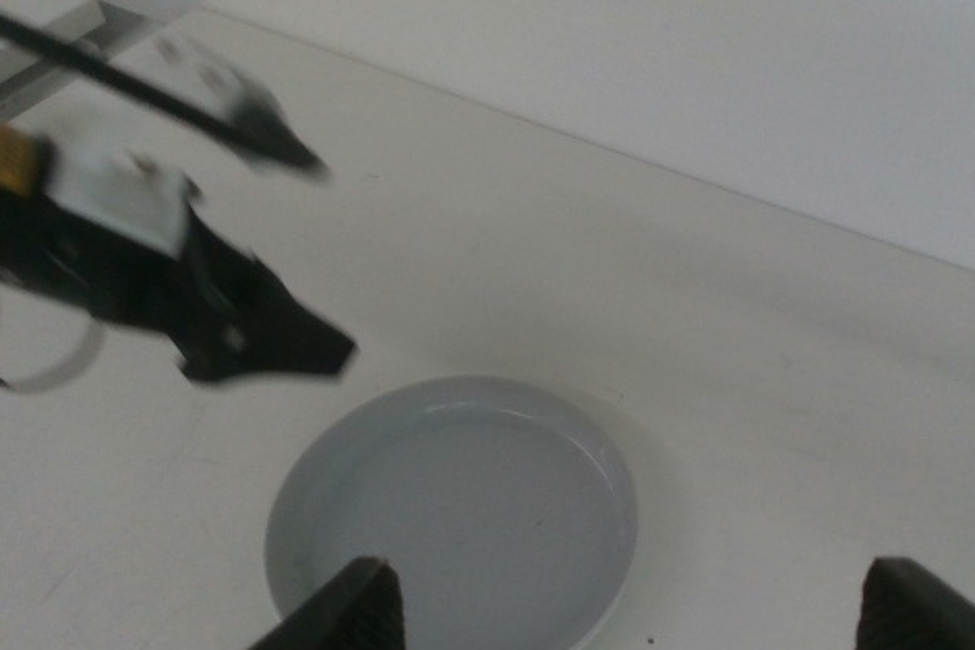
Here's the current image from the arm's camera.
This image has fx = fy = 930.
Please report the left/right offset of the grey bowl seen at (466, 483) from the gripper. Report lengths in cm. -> 7.3 cm to the left, roughly.
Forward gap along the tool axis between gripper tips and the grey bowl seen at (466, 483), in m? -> Estimated 0.365 m.
